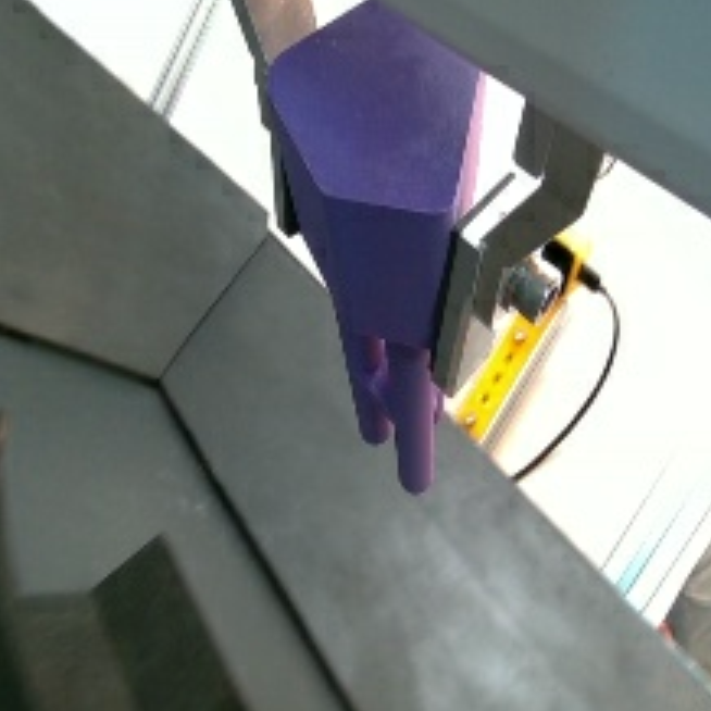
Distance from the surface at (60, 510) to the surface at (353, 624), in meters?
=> 0.197 m
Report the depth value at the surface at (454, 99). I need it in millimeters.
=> 120 mm
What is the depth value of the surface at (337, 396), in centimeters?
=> 48.3 cm
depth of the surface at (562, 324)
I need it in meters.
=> 0.528 m
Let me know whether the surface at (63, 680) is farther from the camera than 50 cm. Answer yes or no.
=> no
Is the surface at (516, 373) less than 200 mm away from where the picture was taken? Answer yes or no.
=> no
